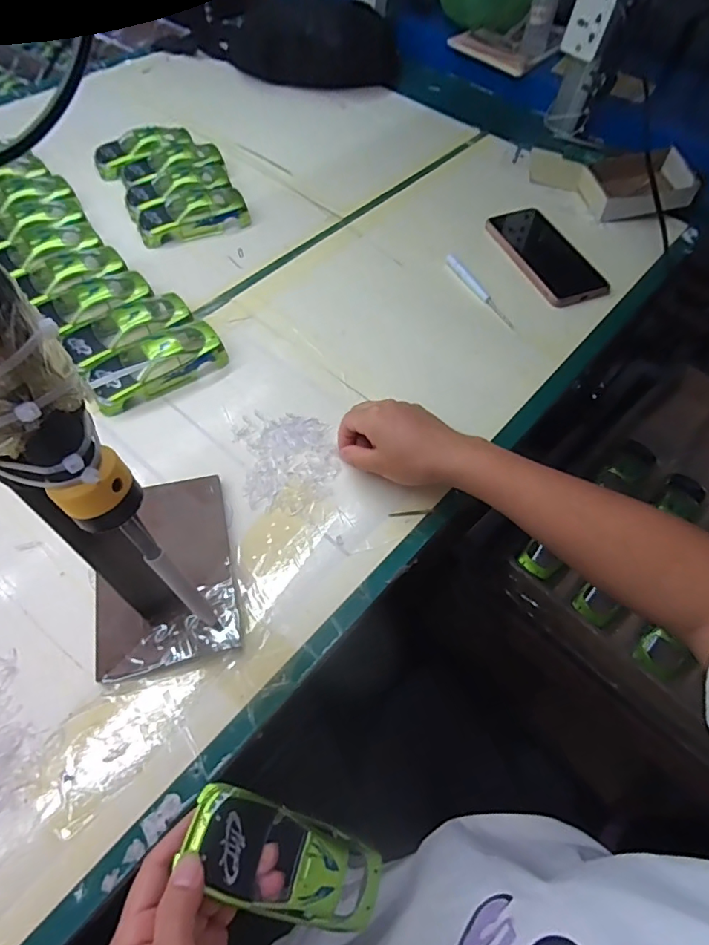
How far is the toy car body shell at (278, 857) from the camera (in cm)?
28.8
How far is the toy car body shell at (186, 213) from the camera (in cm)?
58.9
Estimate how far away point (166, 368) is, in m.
0.454
